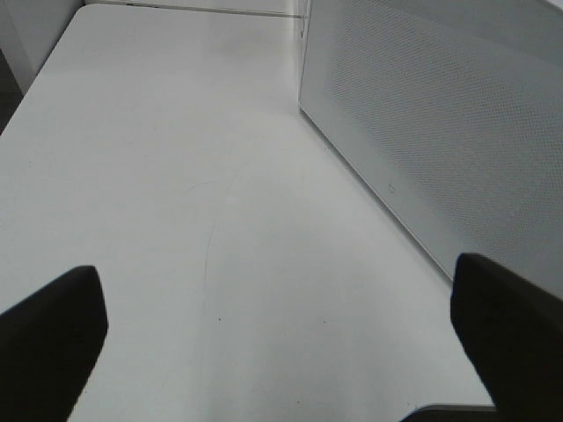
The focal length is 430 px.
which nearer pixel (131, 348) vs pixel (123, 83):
pixel (131, 348)
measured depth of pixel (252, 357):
36 centimetres
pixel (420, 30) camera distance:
34 centimetres
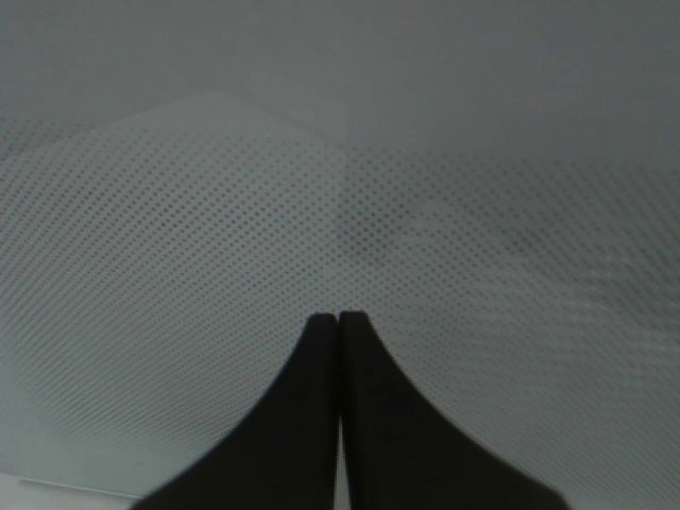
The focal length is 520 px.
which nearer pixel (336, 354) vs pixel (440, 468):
pixel (440, 468)
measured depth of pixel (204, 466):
7 centimetres
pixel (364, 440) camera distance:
7 centimetres
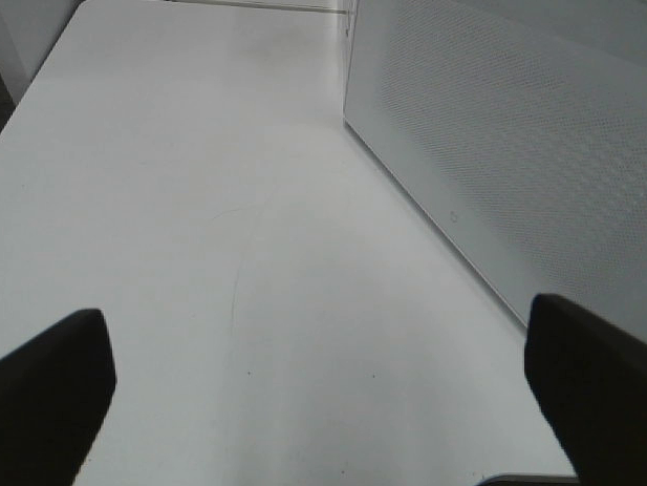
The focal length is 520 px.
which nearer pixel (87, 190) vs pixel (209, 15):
pixel (87, 190)
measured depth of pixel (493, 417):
38 centimetres
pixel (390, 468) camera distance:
35 centimetres
